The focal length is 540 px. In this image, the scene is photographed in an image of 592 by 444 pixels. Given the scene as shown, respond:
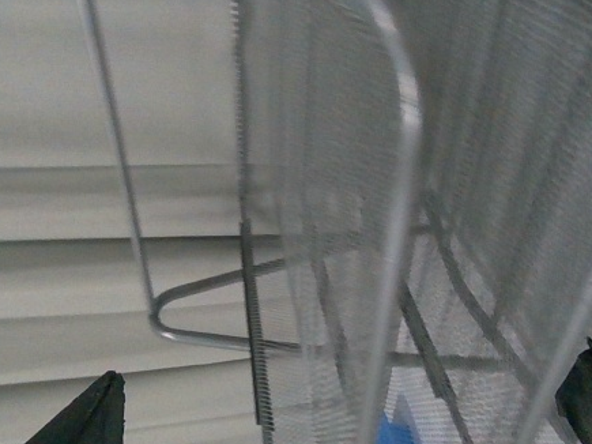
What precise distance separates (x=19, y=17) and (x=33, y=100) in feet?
0.199

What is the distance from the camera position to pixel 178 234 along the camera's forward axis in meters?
0.485

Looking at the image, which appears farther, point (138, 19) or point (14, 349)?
point (14, 349)

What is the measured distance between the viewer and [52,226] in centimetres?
46.5

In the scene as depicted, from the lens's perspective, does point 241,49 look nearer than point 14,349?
Yes

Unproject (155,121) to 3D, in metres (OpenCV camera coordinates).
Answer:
(-0.110, -0.078, 0.426)

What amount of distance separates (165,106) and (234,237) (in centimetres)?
14.4

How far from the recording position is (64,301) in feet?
1.634

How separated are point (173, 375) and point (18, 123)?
324 mm

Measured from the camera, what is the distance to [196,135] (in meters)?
0.442

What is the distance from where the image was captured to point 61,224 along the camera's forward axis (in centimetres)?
46.6

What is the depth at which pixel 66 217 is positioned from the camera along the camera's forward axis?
46.3cm

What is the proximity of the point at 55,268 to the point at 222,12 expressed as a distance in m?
0.269

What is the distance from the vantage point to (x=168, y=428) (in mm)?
673

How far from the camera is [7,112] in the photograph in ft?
1.365

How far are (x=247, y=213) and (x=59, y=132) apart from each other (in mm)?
168

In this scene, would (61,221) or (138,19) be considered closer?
(138,19)

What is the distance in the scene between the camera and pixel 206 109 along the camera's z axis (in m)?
0.433

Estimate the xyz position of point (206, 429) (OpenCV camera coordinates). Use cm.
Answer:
(-11.7, 27.0, 68.8)

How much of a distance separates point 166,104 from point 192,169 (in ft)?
0.199

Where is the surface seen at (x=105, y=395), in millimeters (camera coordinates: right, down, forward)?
(-32, 29, 88)
